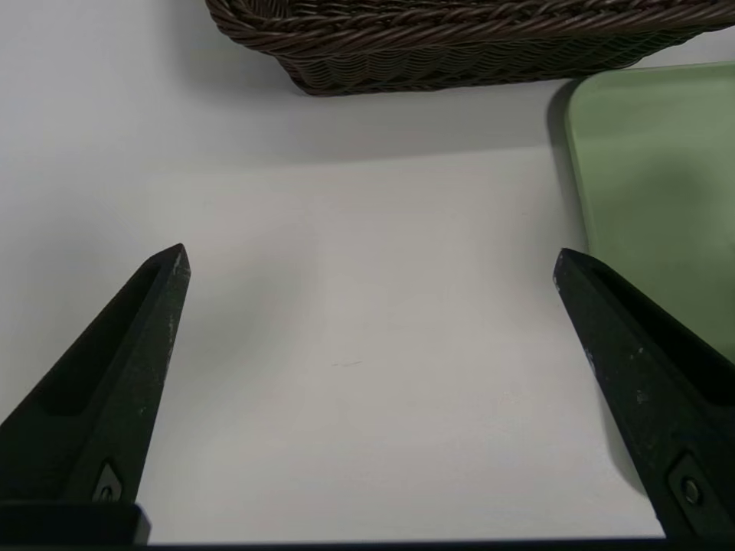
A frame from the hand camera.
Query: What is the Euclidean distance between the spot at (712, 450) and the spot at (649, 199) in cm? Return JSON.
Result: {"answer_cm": 28.4}
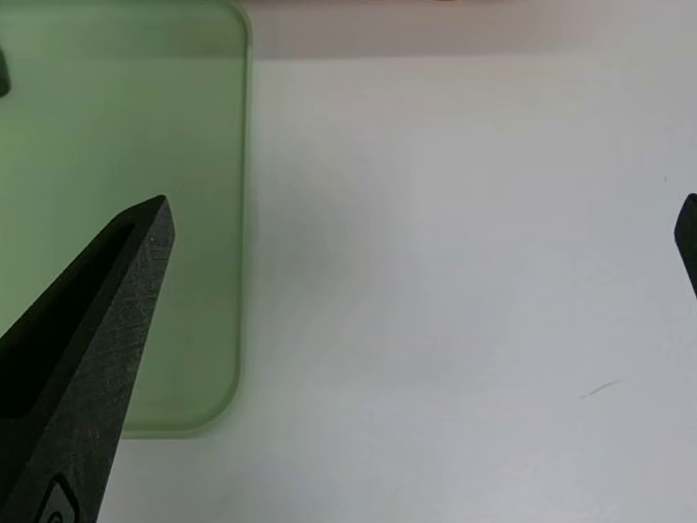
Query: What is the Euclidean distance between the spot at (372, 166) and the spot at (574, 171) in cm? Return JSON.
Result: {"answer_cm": 12.3}
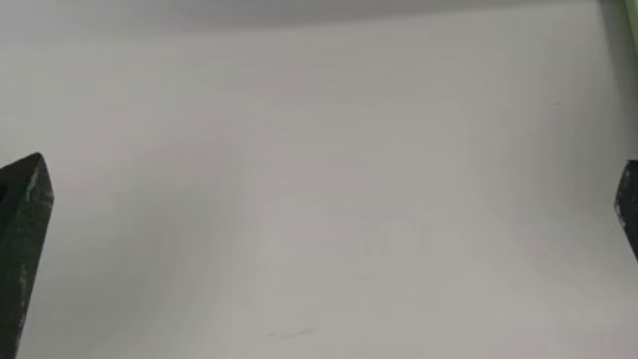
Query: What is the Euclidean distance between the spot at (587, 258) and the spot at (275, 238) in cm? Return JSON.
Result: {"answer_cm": 12.2}
